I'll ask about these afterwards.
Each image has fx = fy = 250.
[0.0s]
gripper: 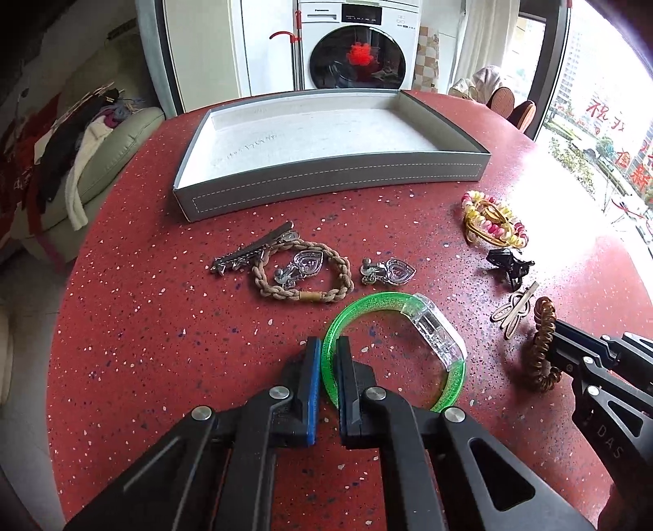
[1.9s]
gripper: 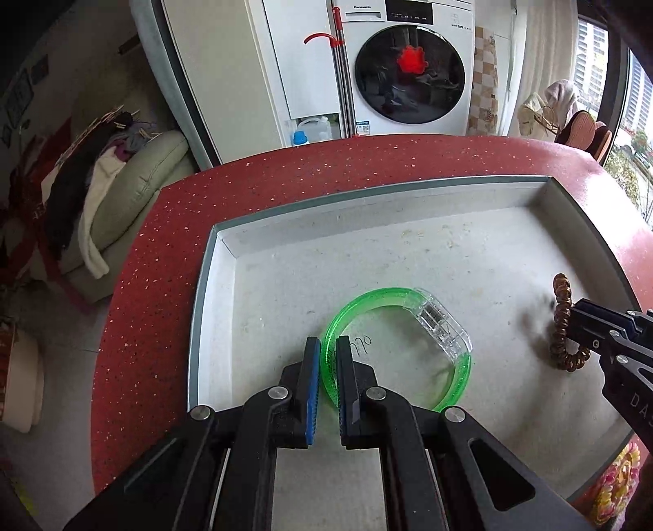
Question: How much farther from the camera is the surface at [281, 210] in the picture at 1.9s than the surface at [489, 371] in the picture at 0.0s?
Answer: 3.7 cm

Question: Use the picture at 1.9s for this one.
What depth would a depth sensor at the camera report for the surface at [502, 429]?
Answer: Around 9.0 cm

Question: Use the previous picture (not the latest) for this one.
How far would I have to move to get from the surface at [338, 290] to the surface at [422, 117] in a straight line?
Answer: Around 29.1 cm

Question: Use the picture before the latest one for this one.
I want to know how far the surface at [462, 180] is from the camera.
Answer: Around 21.4 cm

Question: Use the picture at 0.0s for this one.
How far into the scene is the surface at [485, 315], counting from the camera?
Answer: Around 13.9 cm

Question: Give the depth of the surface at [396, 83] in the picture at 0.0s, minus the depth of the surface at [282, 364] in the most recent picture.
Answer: 87.1 cm

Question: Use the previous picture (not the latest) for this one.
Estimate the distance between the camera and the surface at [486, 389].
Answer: Around 11.3 cm

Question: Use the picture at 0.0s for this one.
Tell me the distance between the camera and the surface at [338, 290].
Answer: Around 14.3 cm

